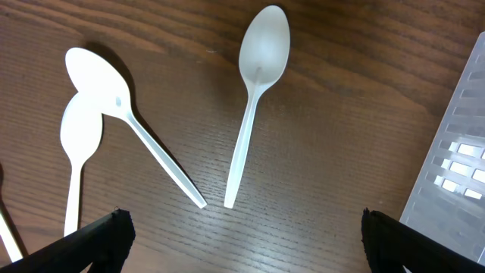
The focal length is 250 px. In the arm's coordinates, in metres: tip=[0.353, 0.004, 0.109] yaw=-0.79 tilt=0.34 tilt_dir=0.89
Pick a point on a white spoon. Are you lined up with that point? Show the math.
White spoon: pixel (81, 125)
Spot straight below the gripper: (248, 159)
Offset right in the picture ≈ -0.149 m
Offset up in the picture ≈ 0.028 m
Picture right, in the arm's axes = (cos(yaw), sin(yaw)) = (cos(-0.79), sin(-0.79)) = (0.704, -0.710)
Picture up, in the arm's axes = (-sin(yaw), cos(yaw)) = (0.710, 0.704)
Move = offset right × picture right + offset up × picture up = -0.149 × (0.704, -0.710) + 0.028 × (0.710, 0.704) = (-0.085, 0.126) m
Goal = tip + move = (0.353, 0.004) + (-0.085, 0.126) = (0.268, 0.130) m
Distance to move = √((-0.085)² + 0.126²) = 0.152 m
Lined up (within 0.02 m)? 0.152 ≥ 0.02, so no
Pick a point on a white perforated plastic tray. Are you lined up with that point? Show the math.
White perforated plastic tray: pixel (443, 212)
Spot straight below the gripper: (248, 159)
Offset right in the picture ≈ 0.141 m
Offset up in the picture ≈ -0.028 m
Picture right, in the arm's axes = (cos(yaw), sin(yaw)) = (cos(-0.79), sin(-0.79)) = (0.704, -0.710)
Picture up, in the arm's axes = (-sin(yaw), cos(yaw)) = (0.710, 0.704)
Move = offset right × picture right + offset up × picture up = 0.141 × (0.704, -0.710) + (-0.028) × (0.710, 0.704) = (0.079, -0.120) m
Goal = tip + move = (0.353, 0.004) + (0.079, -0.120) = (0.432, -0.116) m
Distance to move = √(0.079² + (-0.120)²) = 0.144 m
Lined up (within 0.02 m)? 0.144 ≥ 0.02, so no
